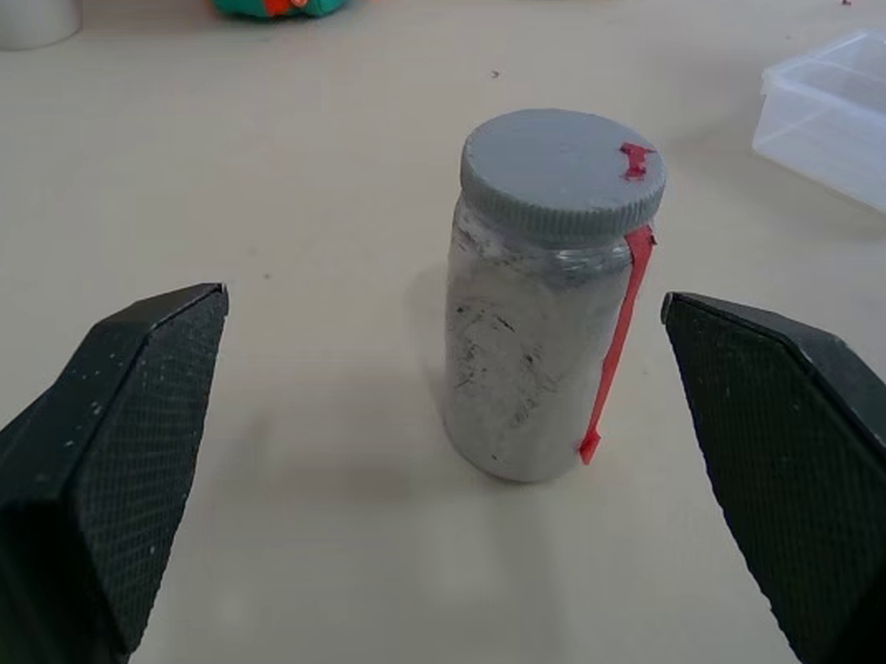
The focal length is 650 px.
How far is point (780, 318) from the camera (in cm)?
8.1
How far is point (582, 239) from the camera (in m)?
0.147
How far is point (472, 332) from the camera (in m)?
0.173
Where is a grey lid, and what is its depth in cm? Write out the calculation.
Position in the image: (542, 171)
Opposite edges: (461, 177), (664, 177)
Apparent size = 664 - 461 = 203 px
Actual size ≈ 4.7 cm
Distance = focal length × actual size / apparent size = 650 × 4.7 / 203 = 15.0 cm
